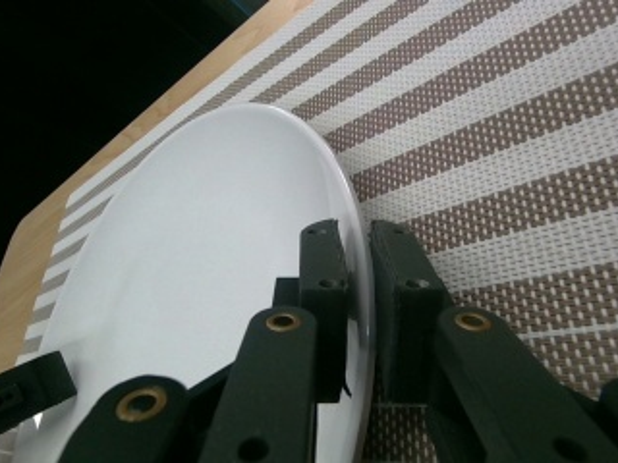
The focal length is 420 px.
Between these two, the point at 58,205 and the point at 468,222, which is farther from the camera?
the point at 58,205

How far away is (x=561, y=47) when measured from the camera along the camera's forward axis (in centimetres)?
10.3

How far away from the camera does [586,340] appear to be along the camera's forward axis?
0.079 meters

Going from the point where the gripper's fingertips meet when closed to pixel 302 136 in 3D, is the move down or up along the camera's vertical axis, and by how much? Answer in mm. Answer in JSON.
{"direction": "up", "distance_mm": 36}

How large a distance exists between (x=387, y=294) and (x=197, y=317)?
0.112 m

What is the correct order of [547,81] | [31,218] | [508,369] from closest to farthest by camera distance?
[508,369] < [547,81] < [31,218]

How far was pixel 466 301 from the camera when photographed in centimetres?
9.8

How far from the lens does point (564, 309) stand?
83mm

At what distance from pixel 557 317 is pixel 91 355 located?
208mm

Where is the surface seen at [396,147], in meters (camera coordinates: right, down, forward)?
(0.027, -0.026, 0.129)

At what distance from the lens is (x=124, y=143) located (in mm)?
321

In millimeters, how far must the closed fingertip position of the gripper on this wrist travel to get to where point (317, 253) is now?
31

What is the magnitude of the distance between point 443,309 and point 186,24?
1232 mm

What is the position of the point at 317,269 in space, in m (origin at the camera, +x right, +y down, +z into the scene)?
(0.002, 0.007, 0.078)

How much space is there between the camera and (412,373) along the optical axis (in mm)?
72

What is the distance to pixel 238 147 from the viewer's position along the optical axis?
17.2cm

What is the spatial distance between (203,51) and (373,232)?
122.5cm

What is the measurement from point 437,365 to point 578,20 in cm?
9.4

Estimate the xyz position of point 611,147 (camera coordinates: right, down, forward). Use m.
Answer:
(0.065, -0.018, 0.087)

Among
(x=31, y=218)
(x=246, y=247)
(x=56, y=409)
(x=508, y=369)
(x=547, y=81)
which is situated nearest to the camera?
(x=508, y=369)

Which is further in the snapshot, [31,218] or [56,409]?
[31,218]

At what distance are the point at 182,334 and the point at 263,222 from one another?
60 mm

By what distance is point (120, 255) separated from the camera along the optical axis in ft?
0.720

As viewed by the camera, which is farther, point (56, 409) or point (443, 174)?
point (56, 409)

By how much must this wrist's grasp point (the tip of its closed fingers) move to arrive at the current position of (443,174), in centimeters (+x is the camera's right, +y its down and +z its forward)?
(2.5, -2.2, 0.2)

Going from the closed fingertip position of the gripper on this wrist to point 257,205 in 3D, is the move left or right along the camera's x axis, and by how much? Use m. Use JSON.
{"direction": "left", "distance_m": 0.031}

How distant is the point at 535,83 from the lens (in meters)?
0.104
